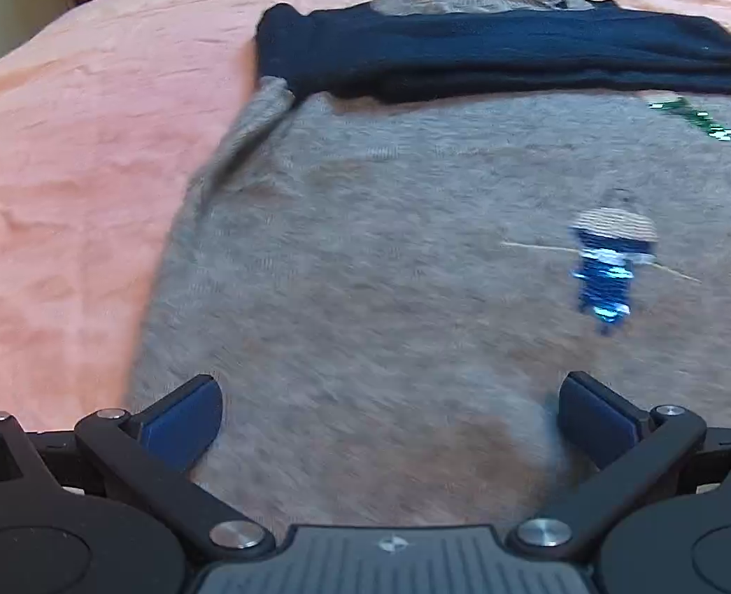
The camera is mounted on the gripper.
Q: Find the distance between the soft grey knitted sweater @ (400, 279) and the camera. I need it in cm.
A: The distance between the lens and the soft grey knitted sweater @ (400, 279) is 17.9 cm.
Q: What depth does the camera see the spot at (374, 114) at? I need it in cm.
A: The camera depth at the spot at (374, 114) is 26.1 cm.
Q: How far would I have to move to get from the soft grey knitted sweater @ (400, 279) to the wrinkly peach-pink sheet @ (15, 209) in a straight line? I need it in cm.
A: The distance from the soft grey knitted sweater @ (400, 279) to the wrinkly peach-pink sheet @ (15, 209) is 21.4 cm.
Q: Which is closer to the camera if you compare the spot at (461, 257) and the wrinkly peach-pink sheet @ (15, 209)?
A: From the camera's viewpoint, the closer of the spot at (461, 257) and the wrinkly peach-pink sheet @ (15, 209) is the spot at (461, 257).
Q: how far away is the spot at (169, 434) from the spot at (374, 114)
I need it in cm.
A: The distance separating the spot at (374, 114) and the spot at (169, 434) is roughly 20.3 cm.
Q: Tell me the distance from the viewpoint to the spot at (169, 434). I need it in cm.
A: The depth of the spot at (169, 434) is 10.8 cm.
